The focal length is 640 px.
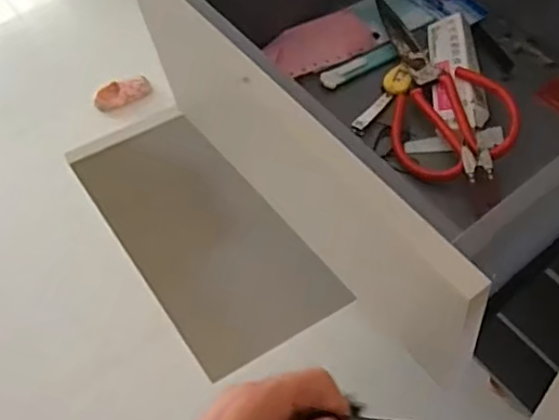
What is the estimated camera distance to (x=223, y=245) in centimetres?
81.4

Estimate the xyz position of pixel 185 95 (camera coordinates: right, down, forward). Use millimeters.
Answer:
(-86, -110, 636)

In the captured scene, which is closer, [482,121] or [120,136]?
[482,121]

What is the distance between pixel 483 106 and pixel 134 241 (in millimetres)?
440

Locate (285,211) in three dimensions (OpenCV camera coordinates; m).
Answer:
(0.008, 0.001, 0.579)

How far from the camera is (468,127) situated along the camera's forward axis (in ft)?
1.76

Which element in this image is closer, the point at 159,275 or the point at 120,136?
the point at 120,136

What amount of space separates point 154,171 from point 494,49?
396mm

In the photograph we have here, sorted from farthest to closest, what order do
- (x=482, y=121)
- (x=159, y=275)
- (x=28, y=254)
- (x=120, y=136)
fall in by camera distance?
(x=28, y=254) → (x=159, y=275) → (x=120, y=136) → (x=482, y=121)

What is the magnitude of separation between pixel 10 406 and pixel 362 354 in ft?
3.40

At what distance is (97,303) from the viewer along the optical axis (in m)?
1.68

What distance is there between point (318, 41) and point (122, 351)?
3.858 feet

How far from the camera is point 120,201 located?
76.1 centimetres

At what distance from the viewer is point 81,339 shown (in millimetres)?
1635

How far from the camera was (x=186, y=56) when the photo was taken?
579mm

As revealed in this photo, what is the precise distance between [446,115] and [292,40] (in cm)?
17.5

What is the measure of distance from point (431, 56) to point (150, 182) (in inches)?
13.74

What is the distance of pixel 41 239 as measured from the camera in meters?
1.76

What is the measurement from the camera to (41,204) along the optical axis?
1.79 meters

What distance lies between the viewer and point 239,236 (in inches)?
31.91

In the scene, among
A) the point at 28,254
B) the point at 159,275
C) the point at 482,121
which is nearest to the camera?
the point at 482,121

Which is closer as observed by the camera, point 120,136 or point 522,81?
point 522,81

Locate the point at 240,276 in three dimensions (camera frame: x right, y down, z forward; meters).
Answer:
(-0.044, 0.083, 0.823)
